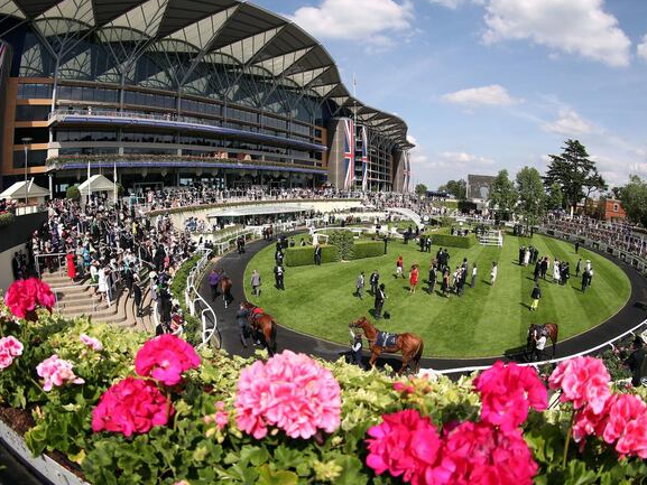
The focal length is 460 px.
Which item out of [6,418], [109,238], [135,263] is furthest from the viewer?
[109,238]

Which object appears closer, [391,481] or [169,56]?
[391,481]

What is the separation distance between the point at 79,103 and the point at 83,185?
24.9 metres

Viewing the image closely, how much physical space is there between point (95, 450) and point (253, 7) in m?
55.7

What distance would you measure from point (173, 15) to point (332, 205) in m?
29.4

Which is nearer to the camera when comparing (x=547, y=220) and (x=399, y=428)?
(x=399, y=428)

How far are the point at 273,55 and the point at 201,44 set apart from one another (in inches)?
445

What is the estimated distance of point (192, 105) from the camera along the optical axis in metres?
63.5

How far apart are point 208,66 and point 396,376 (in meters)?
68.7

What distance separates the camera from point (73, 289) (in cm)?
1625

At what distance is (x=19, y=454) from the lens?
11.6ft

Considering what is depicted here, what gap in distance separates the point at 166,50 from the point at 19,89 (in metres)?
18.5

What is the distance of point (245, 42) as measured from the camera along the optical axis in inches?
2417

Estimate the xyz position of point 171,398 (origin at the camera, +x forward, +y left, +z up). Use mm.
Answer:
(3215, 1100, -1123)

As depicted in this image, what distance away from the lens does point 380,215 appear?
56.4 meters

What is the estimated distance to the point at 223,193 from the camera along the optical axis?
5042 centimetres

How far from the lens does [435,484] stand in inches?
85.5

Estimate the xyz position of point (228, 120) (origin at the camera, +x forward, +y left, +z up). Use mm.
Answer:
(68887, 14291, 18127)

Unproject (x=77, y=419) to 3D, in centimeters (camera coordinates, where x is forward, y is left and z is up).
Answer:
(317, 177, -128)

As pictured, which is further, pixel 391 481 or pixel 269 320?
pixel 269 320

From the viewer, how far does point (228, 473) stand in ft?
8.57

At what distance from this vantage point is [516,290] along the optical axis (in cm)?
2425

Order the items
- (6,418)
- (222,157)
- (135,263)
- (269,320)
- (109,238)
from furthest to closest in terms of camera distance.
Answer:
(222,157) → (109,238) → (135,263) → (269,320) → (6,418)
